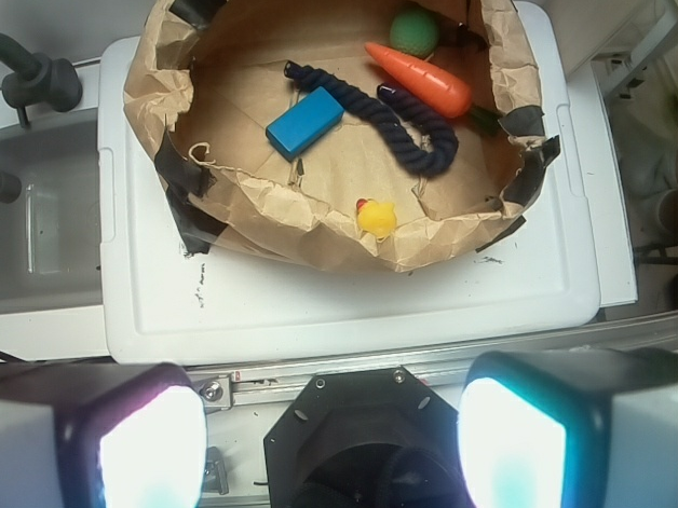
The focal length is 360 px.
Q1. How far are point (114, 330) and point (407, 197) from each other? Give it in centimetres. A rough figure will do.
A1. Roughly 26 cm.

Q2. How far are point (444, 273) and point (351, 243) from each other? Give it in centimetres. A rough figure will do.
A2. Roughly 13 cm.

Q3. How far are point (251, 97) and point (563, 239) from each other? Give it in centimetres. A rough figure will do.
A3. Roughly 29 cm.

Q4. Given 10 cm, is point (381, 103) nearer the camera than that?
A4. No.

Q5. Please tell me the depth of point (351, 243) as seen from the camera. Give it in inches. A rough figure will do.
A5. Roughly 7 in.

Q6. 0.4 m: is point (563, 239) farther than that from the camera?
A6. No.

